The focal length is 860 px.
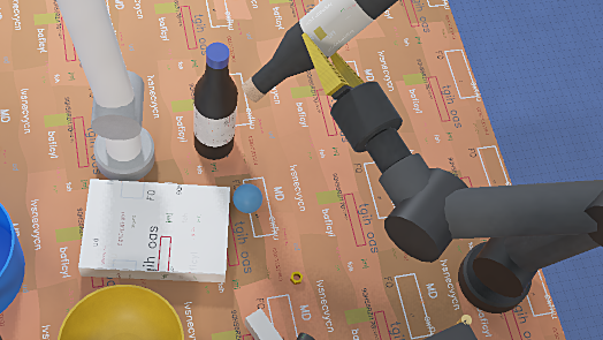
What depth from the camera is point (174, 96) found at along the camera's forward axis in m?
1.346

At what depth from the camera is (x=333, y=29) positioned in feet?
3.520

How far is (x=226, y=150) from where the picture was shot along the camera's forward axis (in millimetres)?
1288

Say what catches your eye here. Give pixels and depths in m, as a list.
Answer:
- block [266,335]: 1.153 m
- bottle [327,27]: 1.073 m

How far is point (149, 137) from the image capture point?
1266mm

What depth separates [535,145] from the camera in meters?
2.309

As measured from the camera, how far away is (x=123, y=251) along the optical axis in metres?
1.183

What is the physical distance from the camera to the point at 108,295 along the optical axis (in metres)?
1.138
